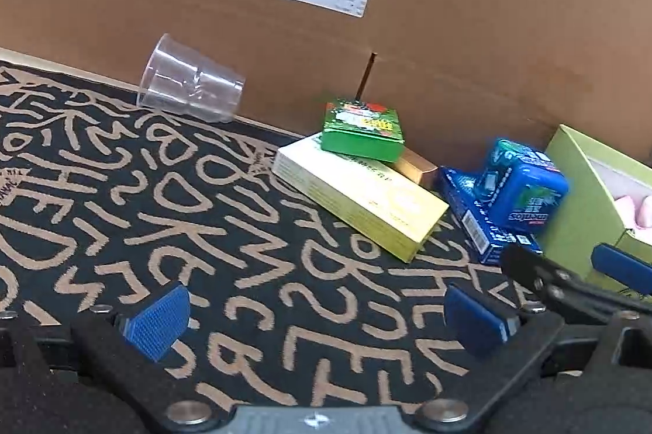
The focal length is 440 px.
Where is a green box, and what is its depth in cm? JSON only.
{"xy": [358, 128], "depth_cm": 32.4}
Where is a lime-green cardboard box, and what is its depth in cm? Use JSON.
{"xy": [573, 231], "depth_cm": 28.4}
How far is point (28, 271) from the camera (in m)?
0.179
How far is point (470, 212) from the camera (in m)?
0.330
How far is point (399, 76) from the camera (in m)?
0.356
